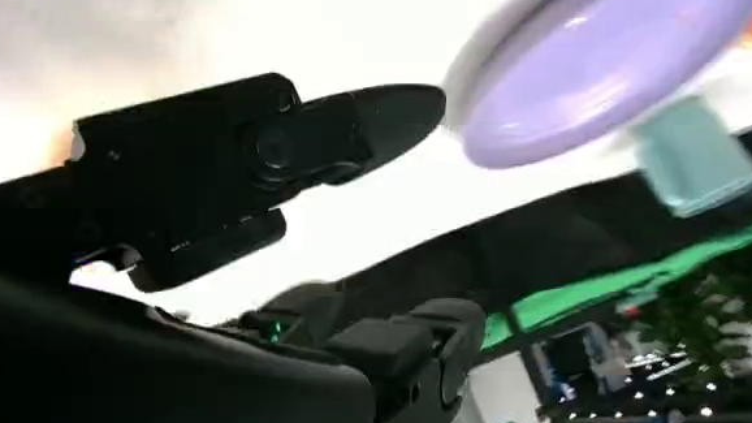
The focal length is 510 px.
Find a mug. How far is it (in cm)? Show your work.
Location: (696, 159)
Opposite edges: (650, 184), (730, 134)
Span in pixels = sqrt((730 - 650)**2 + (184 - 134)**2) = 94 px
Physical span ~ 8.2 cm
Distance from the camera = focal length * physical span / span in pixels = 510 * 8.2 / 94 = 44.5 cm
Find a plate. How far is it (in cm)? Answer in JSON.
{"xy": [618, 55], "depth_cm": 34.2}
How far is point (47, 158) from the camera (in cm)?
24.1
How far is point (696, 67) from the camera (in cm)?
35.4
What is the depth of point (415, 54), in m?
0.260
